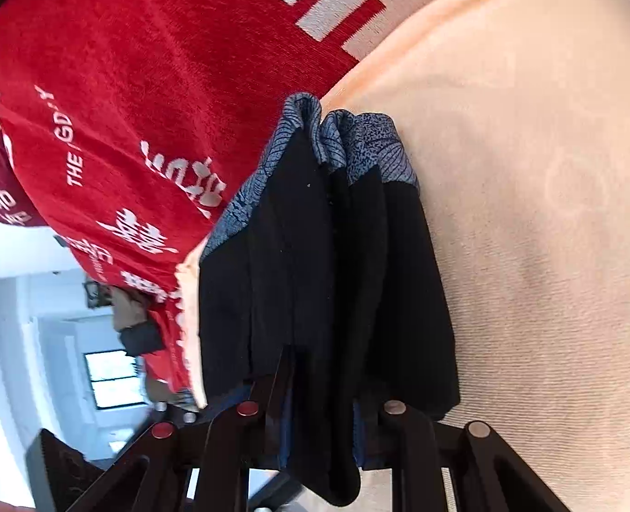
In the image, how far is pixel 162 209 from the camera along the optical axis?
44.7 cm

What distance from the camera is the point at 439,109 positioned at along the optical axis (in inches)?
5.28

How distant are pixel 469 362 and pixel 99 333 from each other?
4504 millimetres

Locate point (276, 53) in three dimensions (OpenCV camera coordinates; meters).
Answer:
(-0.028, -0.148, 0.166)

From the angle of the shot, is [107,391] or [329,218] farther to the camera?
[107,391]

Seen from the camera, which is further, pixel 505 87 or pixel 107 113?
pixel 107 113

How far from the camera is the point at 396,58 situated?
15.5 cm

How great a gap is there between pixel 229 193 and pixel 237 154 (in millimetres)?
76

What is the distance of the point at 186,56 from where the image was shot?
0.150 m

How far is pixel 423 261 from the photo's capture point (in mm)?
117

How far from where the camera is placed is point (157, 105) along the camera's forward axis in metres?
0.203

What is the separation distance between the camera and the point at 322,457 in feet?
0.268

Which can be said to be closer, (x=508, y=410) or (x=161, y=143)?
(x=508, y=410)

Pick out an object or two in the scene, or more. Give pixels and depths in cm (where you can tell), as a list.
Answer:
- window [113,379]
- pants [323,263]: 10.9 cm
- cream cloth [552,200]: 8.5 cm

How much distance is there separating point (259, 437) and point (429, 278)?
0.299ft

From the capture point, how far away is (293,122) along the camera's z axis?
0.128 m

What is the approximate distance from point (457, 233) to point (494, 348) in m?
0.057

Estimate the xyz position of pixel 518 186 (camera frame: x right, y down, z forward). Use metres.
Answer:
(0.090, -0.033, 0.099)
